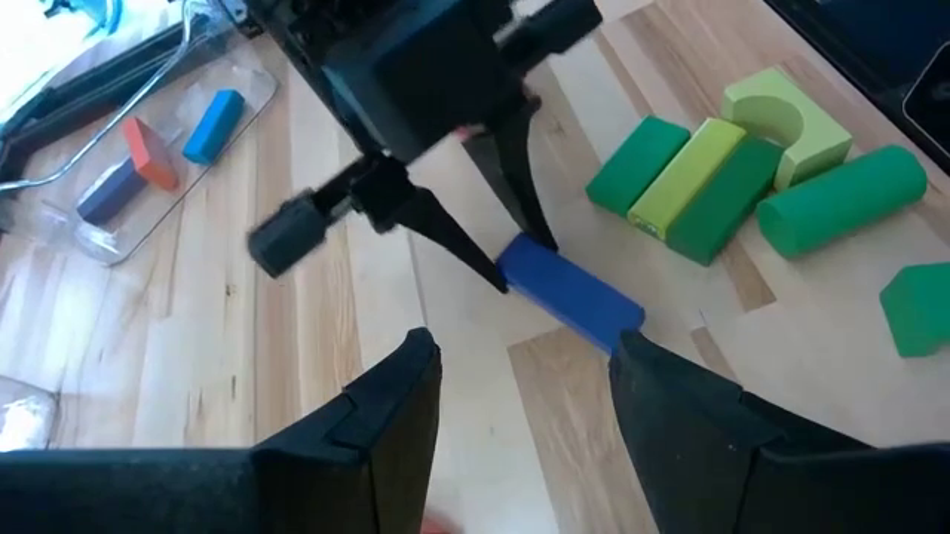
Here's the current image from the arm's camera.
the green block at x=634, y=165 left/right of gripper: Right
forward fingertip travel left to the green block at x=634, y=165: 0.182 m
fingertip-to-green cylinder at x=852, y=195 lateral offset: Right by 0.158 m
